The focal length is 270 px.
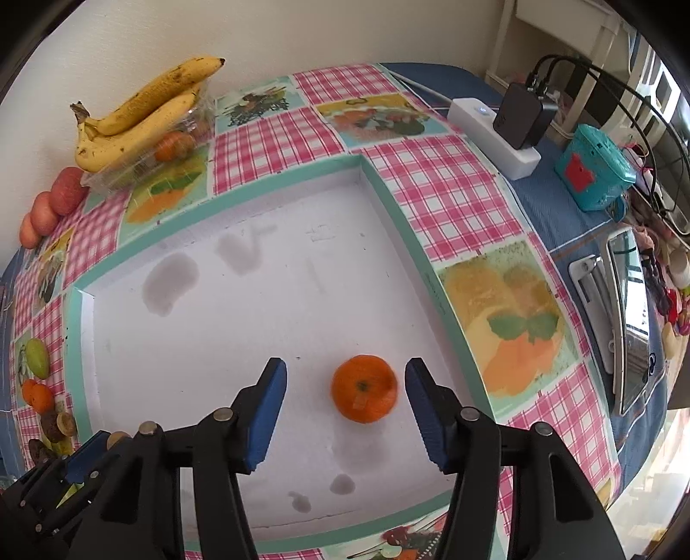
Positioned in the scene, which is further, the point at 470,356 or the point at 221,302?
the point at 221,302

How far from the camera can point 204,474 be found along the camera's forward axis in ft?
0.162

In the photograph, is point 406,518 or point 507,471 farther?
point 507,471

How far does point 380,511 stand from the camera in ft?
0.405

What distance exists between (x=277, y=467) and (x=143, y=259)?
19.4cm

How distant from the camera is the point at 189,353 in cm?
15.9

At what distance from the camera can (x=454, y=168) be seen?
0.672 ft

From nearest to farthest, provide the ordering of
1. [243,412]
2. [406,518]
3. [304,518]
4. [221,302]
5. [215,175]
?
[243,412], [406,518], [304,518], [221,302], [215,175]

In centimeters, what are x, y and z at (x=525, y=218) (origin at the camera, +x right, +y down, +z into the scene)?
(16.7, -7.2, 19.3)

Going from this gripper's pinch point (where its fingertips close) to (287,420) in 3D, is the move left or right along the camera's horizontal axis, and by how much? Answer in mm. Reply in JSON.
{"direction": "left", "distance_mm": 35}

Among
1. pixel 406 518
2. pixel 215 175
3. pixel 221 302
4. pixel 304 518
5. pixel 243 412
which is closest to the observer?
pixel 243 412

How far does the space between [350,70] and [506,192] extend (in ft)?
0.968

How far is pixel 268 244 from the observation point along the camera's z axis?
0.604 ft

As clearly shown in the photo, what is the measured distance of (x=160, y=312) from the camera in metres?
0.169

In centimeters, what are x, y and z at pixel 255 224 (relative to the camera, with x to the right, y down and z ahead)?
(-6.8, -5.5, 19.0)

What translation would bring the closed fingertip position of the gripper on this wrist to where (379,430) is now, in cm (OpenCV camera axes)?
(2.0, 4.4, 1.3)

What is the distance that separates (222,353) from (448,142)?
0.887 ft

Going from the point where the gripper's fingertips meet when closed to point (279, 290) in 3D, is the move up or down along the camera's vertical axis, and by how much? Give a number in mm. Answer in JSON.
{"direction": "up", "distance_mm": 40}

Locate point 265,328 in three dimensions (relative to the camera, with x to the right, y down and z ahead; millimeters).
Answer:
(-50, 21, 164)

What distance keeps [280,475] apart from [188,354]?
0.334 feet

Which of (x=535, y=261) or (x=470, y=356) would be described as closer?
(x=470, y=356)

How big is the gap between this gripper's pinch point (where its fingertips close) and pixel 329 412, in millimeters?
38

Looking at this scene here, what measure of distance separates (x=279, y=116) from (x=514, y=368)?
1.125 ft

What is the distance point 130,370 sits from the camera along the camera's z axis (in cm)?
15.4

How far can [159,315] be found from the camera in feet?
0.554

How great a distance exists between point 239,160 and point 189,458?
9.63 inches

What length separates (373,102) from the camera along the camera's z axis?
0.847ft
